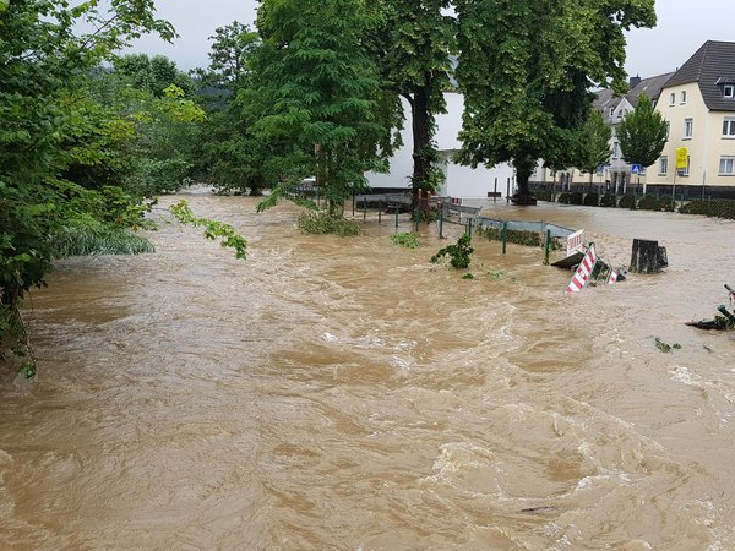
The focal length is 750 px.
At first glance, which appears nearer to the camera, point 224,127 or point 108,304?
point 108,304

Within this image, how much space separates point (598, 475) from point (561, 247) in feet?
51.4

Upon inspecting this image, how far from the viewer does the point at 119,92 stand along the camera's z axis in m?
9.51

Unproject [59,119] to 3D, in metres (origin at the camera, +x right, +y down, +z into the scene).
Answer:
(-2.39, -1.21, 5.95)

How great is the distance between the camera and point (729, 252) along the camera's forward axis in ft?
69.9

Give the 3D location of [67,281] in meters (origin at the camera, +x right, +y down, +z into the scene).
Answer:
(-6.04, 0.11, 15.46)

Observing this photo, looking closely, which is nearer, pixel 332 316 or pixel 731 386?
pixel 731 386

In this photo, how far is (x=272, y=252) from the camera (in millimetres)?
22437

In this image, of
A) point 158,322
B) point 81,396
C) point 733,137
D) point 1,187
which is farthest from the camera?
point 733,137

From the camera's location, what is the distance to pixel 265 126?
26.1m

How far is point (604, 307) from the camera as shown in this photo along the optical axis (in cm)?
1351

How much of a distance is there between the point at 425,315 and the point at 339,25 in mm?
15253

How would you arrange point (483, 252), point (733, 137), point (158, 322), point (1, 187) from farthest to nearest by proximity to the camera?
point (733, 137) > point (483, 252) > point (158, 322) > point (1, 187)

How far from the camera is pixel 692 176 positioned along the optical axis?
2189 inches

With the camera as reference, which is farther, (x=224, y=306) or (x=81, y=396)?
(x=224, y=306)

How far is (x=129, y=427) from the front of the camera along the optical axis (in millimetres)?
7231

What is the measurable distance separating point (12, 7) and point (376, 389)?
5.21 meters

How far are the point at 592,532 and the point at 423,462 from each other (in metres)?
1.67

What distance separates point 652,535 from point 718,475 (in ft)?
4.51

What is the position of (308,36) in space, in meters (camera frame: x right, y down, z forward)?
(-1.98, -8.04, 25.34)

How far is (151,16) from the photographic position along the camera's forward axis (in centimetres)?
843

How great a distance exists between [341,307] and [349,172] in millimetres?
14376

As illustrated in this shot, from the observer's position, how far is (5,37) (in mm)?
6408
